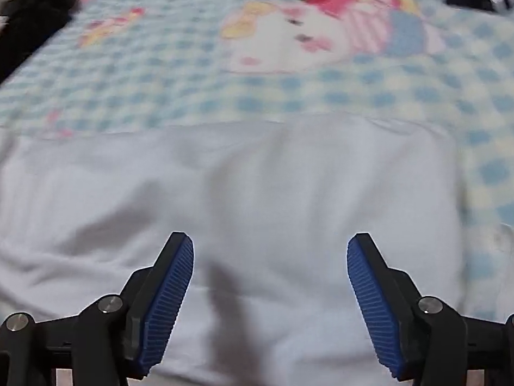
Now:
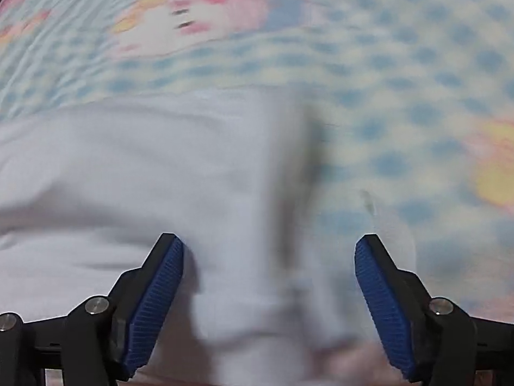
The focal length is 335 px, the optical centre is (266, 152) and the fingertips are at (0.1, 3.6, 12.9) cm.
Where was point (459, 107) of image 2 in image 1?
out of view
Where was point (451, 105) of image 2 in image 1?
out of view
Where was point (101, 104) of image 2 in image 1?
[239, 126]
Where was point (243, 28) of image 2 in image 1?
[366, 50]
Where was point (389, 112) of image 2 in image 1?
out of view
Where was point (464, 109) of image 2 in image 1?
out of view
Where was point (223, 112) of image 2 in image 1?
[385, 149]
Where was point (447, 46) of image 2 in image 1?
out of view
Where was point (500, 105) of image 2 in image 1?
out of view
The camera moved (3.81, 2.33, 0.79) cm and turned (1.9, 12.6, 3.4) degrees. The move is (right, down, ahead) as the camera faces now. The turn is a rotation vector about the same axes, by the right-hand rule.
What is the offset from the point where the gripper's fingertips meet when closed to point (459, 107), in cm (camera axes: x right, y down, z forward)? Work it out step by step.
Same point in image 1: out of view, so can't triangulate
Estimated depth ≈ 15.7 cm
Right of the camera ≈ 10.4 cm
Down from the camera ≈ -2.4 cm
From the fingertips = (right, down, depth) − fingertips = (10.4, -2.4, 15.7) − (0.1, 3.6, 12.9) = (10.3, -6.0, 2.8) cm
Would closing now pinch that exact spot? no
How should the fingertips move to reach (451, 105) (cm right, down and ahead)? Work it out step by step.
Same point in image 1: out of view, so can't triangulate
Estimated depth ≈ 16.0 cm
Right of the camera ≈ 10.0 cm
Down from the camera ≈ -2.5 cm
From the fingertips = (right, down, depth) − fingertips = (10.0, -2.5, 16.0) − (0.1, 3.6, 12.9) = (9.9, -6.1, 3.1) cm
Would closing now pinch that exact spot? no
